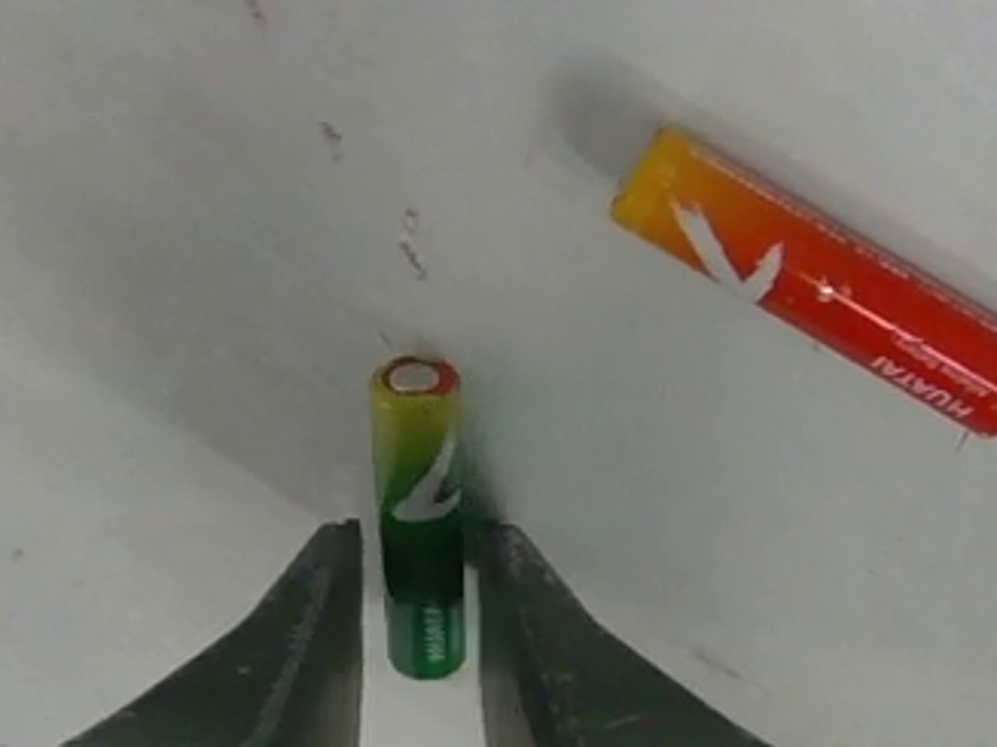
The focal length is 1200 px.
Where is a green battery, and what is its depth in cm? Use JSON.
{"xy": [422, 446], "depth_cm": 13.8}
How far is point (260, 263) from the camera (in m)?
0.14
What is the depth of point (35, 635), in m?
0.19
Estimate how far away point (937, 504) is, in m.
0.13
